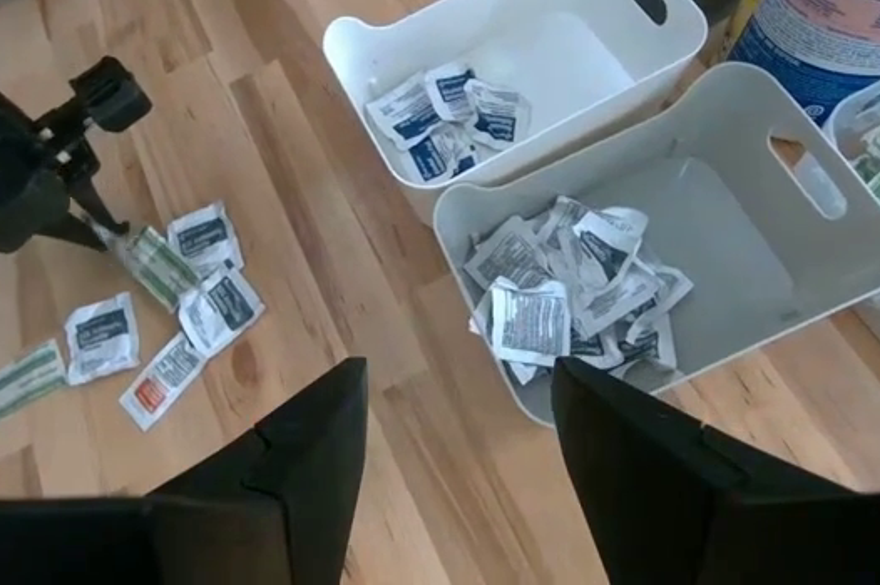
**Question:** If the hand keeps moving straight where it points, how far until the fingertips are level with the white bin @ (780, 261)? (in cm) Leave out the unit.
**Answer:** 21.2

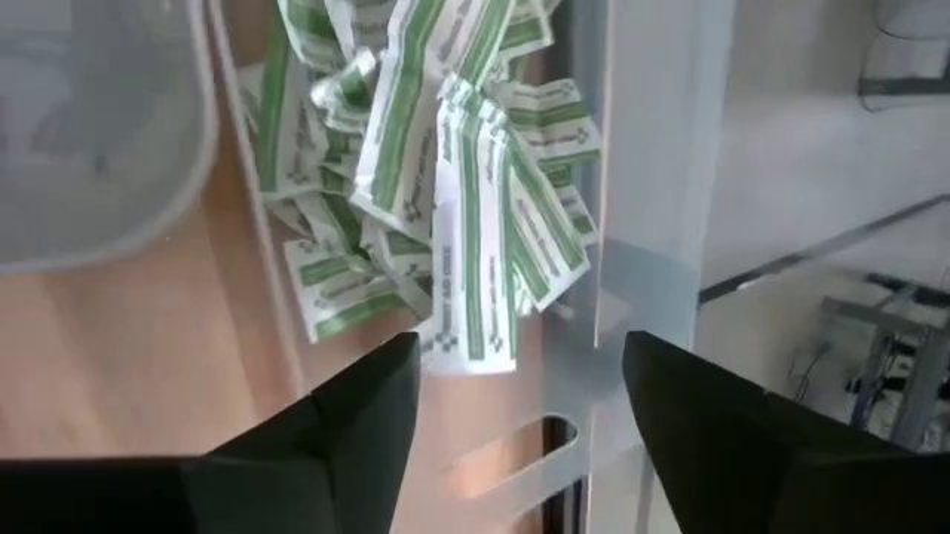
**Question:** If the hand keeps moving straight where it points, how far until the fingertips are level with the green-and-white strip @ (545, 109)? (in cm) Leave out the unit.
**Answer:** 9.5

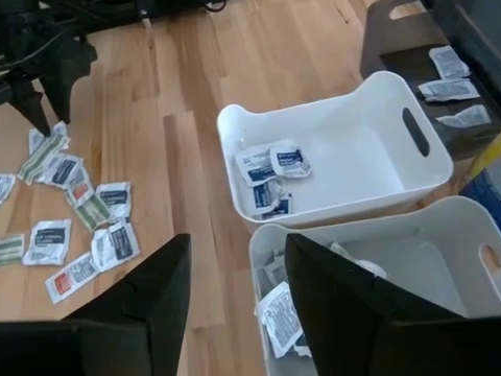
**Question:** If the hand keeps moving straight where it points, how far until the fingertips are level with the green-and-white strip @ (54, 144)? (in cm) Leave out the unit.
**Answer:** 36.8

